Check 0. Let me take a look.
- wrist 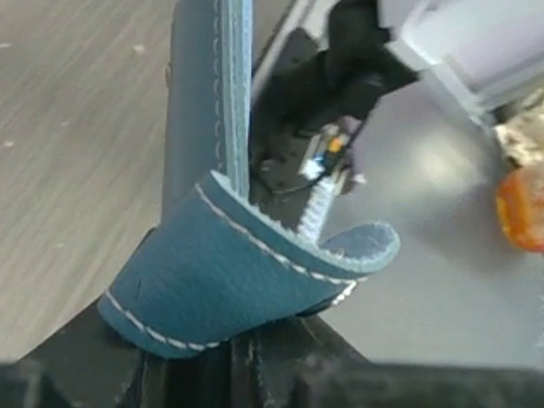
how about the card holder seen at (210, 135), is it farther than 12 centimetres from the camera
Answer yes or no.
No.

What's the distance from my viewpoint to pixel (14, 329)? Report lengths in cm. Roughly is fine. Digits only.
46

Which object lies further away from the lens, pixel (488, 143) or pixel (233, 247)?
pixel (488, 143)

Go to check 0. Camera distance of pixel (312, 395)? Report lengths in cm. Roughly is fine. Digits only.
4

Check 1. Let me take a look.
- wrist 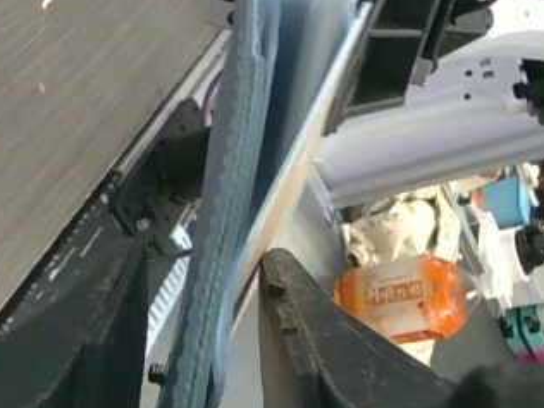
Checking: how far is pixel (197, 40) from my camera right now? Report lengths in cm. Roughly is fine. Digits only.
85

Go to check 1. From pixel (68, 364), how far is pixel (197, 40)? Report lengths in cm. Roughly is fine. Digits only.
80

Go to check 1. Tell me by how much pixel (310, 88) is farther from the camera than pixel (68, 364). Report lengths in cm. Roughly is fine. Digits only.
4

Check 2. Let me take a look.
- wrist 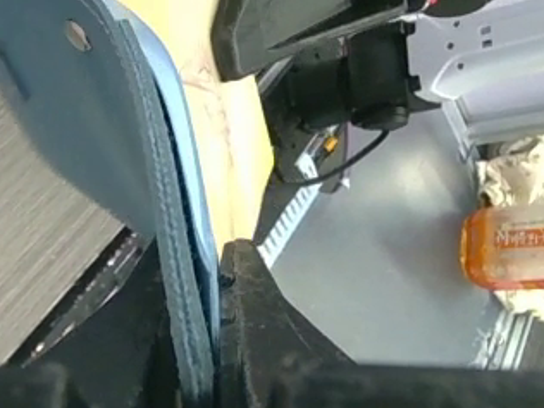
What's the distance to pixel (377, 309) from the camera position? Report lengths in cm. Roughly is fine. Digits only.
81

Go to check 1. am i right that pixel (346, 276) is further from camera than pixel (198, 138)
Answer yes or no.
Yes.

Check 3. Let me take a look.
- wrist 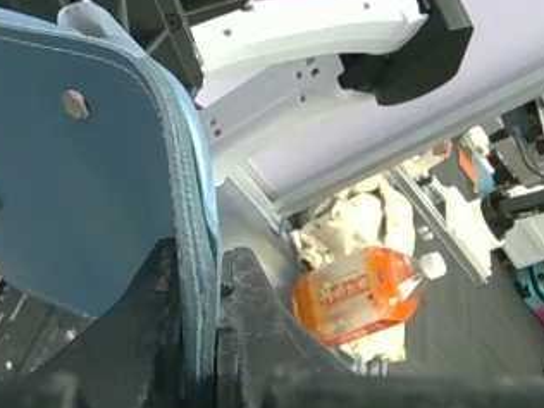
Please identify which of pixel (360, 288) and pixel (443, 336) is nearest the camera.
pixel (360, 288)

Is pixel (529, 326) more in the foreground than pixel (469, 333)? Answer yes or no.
No.

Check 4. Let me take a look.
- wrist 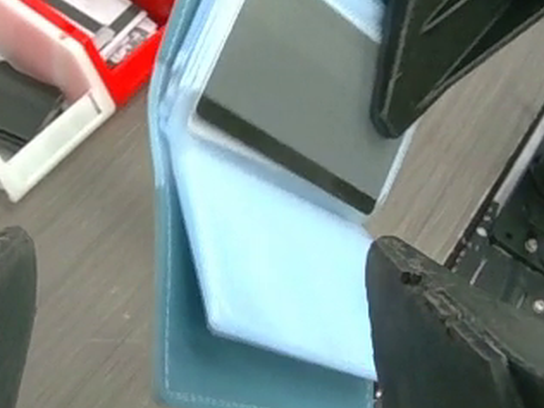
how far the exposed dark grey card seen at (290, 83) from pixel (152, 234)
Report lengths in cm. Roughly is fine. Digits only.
39

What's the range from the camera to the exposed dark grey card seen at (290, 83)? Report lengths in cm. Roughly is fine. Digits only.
23

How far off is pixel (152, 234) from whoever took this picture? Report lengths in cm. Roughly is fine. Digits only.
60

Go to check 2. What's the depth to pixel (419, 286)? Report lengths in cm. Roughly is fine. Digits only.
89

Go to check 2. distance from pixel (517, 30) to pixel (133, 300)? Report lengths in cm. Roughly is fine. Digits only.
51

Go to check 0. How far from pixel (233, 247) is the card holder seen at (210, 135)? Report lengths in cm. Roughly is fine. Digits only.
2

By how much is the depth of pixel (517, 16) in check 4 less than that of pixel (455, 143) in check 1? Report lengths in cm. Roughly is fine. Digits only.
72

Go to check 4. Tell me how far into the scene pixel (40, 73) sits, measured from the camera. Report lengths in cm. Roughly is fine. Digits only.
63

